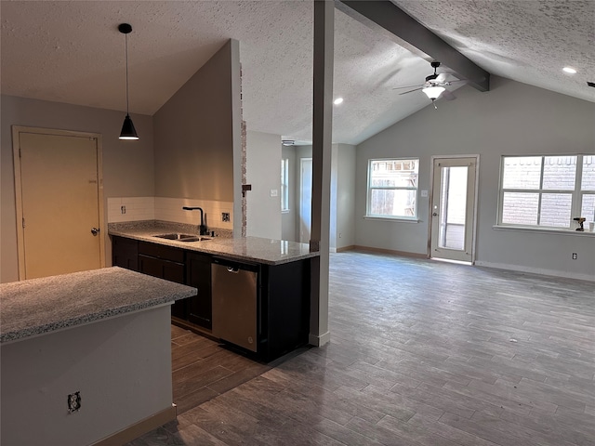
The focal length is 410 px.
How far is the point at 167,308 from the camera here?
7.76 feet

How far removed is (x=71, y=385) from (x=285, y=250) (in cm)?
192

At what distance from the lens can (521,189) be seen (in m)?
6.83

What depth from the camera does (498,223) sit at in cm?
705

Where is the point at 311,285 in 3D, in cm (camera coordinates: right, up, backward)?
(13, -55, -360)

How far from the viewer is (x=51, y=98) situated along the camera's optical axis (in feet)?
14.4

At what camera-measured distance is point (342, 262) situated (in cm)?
749

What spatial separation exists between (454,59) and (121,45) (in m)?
4.14

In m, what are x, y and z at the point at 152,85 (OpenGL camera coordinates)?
(-1.59, 1.51, -4.48)

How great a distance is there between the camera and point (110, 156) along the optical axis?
4891 mm

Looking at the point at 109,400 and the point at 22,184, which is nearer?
the point at 109,400

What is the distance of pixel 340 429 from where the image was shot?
2.43m

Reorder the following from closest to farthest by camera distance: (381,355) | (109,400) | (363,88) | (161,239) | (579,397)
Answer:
1. (109,400)
2. (579,397)
3. (381,355)
4. (161,239)
5. (363,88)

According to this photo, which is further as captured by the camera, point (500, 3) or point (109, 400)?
point (500, 3)

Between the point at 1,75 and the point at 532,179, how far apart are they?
723 cm

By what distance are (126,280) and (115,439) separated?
2.82 feet

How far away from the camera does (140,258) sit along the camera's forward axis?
447cm

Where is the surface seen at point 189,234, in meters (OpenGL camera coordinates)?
(-1.24, -0.13, -4.70)

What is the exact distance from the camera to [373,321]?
434 centimetres

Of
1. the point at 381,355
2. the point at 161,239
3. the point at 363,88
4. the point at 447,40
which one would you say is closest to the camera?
the point at 381,355

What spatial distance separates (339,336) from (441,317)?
51.4 inches

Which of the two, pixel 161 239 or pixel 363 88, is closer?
pixel 161 239

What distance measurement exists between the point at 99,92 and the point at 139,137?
29.0 inches
